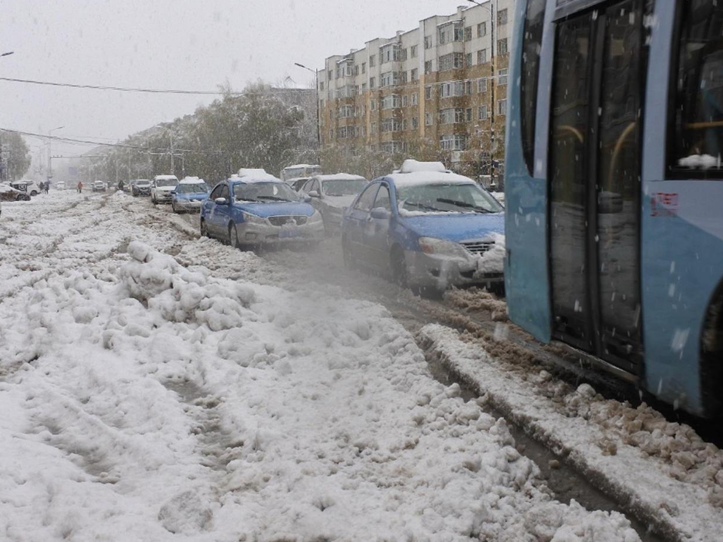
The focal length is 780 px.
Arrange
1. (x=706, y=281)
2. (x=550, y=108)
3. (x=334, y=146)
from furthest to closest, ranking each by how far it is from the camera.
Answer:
(x=334, y=146)
(x=550, y=108)
(x=706, y=281)

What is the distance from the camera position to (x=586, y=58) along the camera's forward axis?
215 inches

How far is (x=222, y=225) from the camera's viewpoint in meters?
17.8

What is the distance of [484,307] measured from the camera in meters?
9.11

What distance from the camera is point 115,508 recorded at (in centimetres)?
374

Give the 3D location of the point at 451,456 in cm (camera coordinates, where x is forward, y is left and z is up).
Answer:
(425, -49, -102)

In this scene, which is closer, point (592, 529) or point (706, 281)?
point (592, 529)

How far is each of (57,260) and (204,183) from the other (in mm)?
22511

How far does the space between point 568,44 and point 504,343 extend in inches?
112

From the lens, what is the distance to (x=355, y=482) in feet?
13.3

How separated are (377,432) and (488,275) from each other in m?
5.16

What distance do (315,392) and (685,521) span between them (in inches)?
112

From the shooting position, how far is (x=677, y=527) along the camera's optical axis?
3405mm

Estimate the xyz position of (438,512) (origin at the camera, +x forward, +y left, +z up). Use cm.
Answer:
(361, -36, -112)

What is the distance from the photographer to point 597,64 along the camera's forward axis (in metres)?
5.33

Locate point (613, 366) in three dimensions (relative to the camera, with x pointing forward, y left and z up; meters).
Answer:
(5.29, -1.73, -0.66)

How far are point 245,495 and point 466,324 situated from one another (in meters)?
4.53

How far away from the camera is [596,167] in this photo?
5341mm

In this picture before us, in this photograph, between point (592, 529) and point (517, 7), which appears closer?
point (592, 529)

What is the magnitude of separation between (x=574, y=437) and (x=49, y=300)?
6582 mm

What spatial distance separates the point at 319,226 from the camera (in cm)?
1613

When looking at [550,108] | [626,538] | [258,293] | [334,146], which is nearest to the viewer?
[626,538]

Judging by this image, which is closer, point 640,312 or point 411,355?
point 640,312
